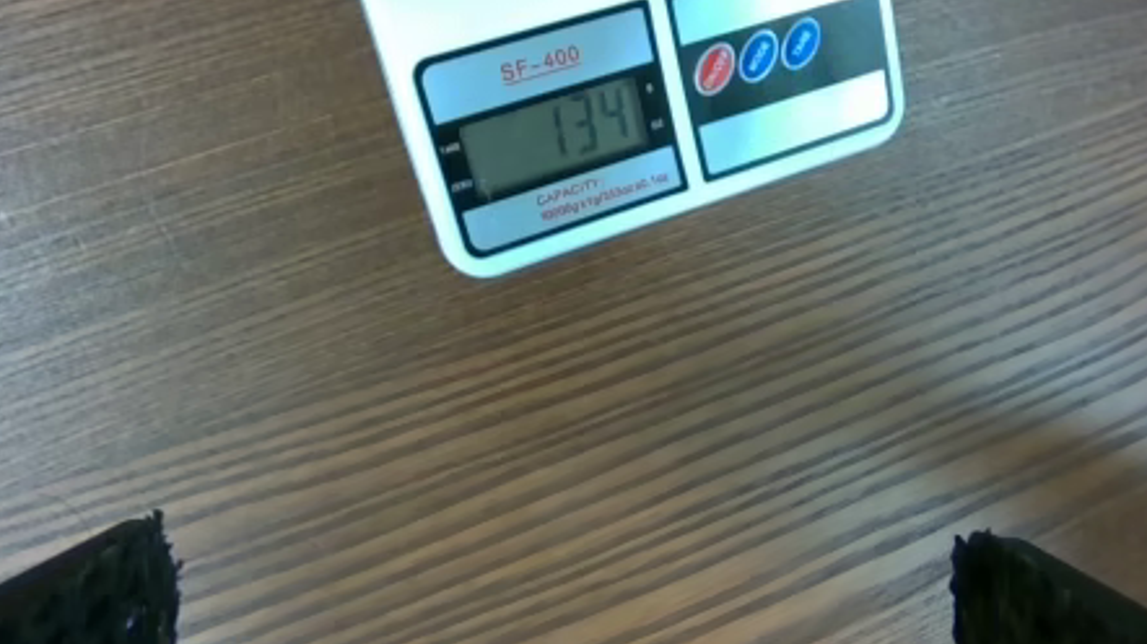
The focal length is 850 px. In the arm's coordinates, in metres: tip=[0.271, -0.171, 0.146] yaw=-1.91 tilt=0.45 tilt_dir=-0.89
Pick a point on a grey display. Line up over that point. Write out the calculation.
Grey display: at (569, 131)
Where the gripper would land: (448, 347)
Gap right in the image ~ 0.032 m
Gap up in the image ~ 0.063 m
Image right, in the arm's axes = (cos(yaw), sin(yaw)) = (cos(-1.91), sin(-1.91)) = (-0.333, -0.943)
Image up, in the arm's axes = (-sin(yaw), cos(yaw)) = (0.943, -0.333)
Move = gap right * image right + gap up * image up = 0.032 * (-0.333, -0.943) + 0.063 * (0.943, -0.333) = (0.049, -0.051) m
Goal = tip + move = (0.271, -0.171) + (0.049, -0.051) = (0.320, -0.222) m
Length of the move = sqrt(0.049**2 + (-0.051)**2) = 0.071 m
Lined up before the move (within 0.02 m)? 0.071 >= 0.02, so no
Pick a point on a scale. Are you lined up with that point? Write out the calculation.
Scale: at (644, 63)
Where the gripper would land: (448, 347)
Gap right in the image ~ 0.053 m
Gap up in the image ~ 0.082 m
Image right, in the arm's axes = (cos(yaw), sin(yaw)) = (cos(-1.91), sin(-1.91)) = (-0.333, -0.943)
Image up, in the arm's axes = (-sin(yaw), cos(yaw)) = (0.943, -0.333)
Move = gap right * image right + gap up * image up = 0.053 * (-0.333, -0.943) + 0.082 * (0.943, -0.333) = (0.060, -0.077) m
Goal = tip + move = (0.271, -0.171) + (0.060, -0.077) = (0.331, -0.248) m
Length of the move = sqrt(0.060**2 + (-0.077)**2) = 0.098 m
Lined up (within 0.02 m)? 0.098 >= 0.02, so no
